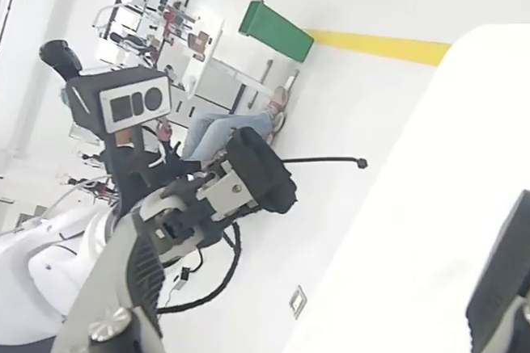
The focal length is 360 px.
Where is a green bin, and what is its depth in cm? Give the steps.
Location: (260, 23)
Edges: (245, 14), (310, 46)
Apparent size = sqrt((310 - 245)^2 + (46 - 14)^2) = 72 px
Physical size: about 49.4 cm
Distance from the camera = focal length * physical size / apparent size = 360 * 49.4 / 72 = 247.0 cm
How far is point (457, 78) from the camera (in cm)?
46.6
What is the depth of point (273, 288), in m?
2.023
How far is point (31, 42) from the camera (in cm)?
654.3
